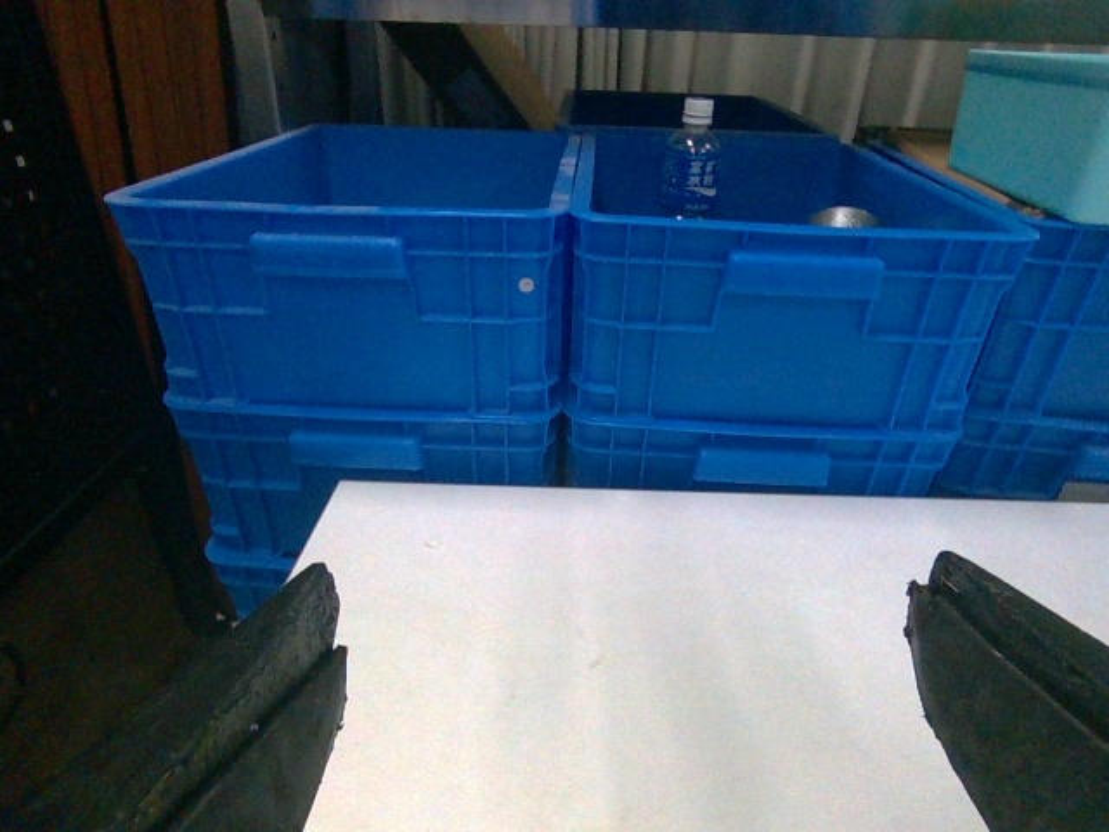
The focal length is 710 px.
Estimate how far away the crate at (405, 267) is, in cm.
49.6
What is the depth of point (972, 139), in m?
0.626
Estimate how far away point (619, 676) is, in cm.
40.1
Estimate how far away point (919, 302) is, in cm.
49.0
